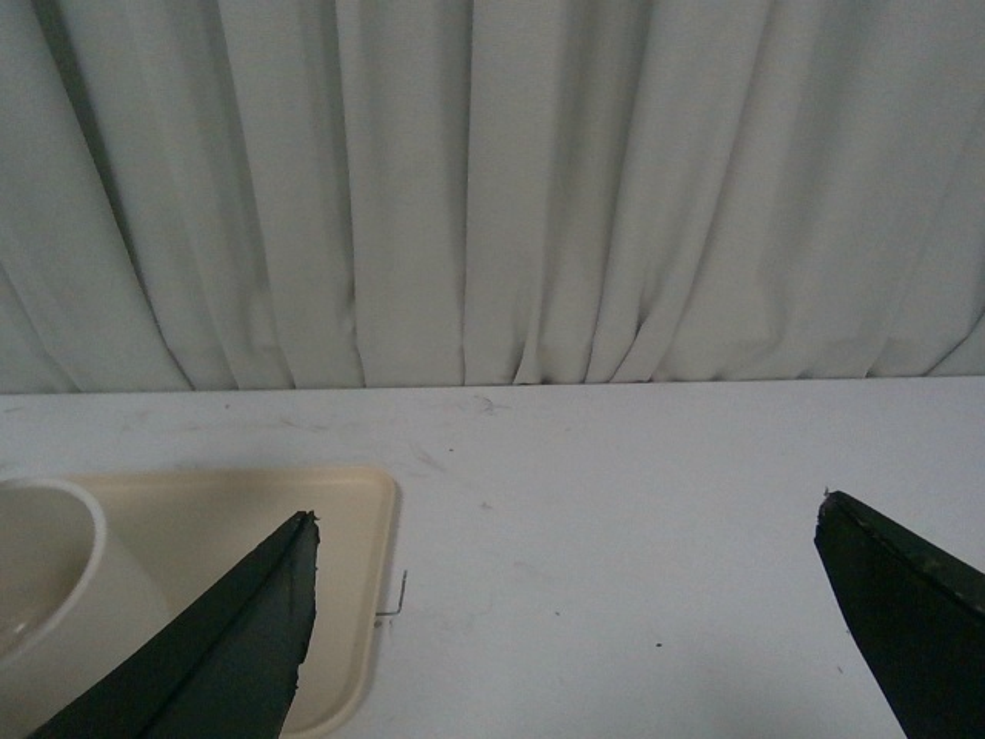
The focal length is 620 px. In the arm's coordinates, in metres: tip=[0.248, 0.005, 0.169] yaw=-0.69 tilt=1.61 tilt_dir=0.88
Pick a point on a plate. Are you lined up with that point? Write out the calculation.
Plate: pixel (260, 508)
Where the gripper would land if it went straight down: below the image
Gap right in the image ≈ -0.196 m
Gap up in the image ≈ 0.296 m
Image right, in the arm's axes = (cos(yaw), sin(yaw)) = (cos(-0.69), sin(-0.69)) = (0.771, -0.637)
Image up, in the arm's axes = (-sin(yaw), cos(yaw)) = (0.637, 0.771)
Move = gap right * image right + gap up * image up = -0.196 * (0.771, -0.637) + 0.296 * (0.637, 0.771) = (0.037, 0.353) m
Goal = tip + move = (0.248, 0.005) + (0.037, 0.353) = (0.285, 0.358) m
Distance to move = sqrt(0.037^2 + 0.353^2) = 0.355 m
Lined up (within 0.02 m)? 0.355 >= 0.02, so no
